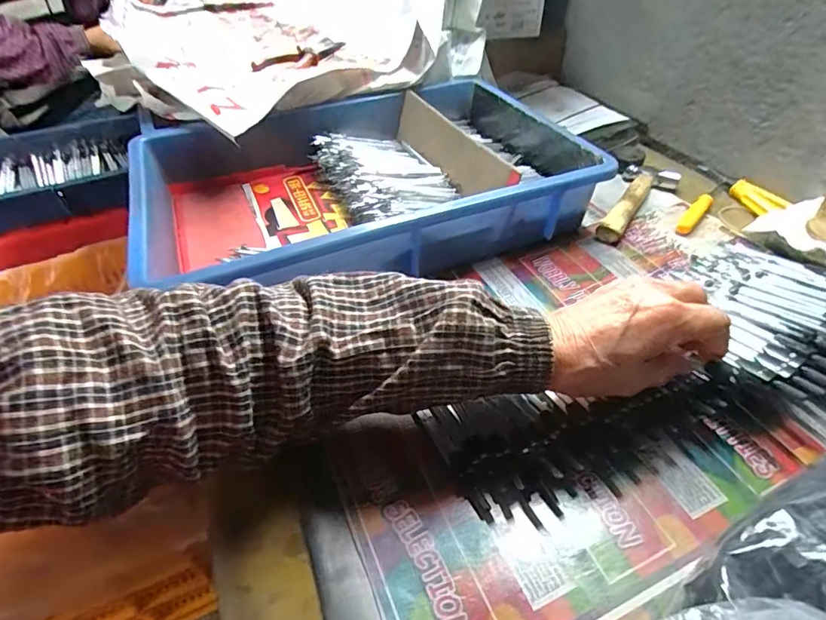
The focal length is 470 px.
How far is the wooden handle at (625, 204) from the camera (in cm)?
51.4
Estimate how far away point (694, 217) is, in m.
0.494
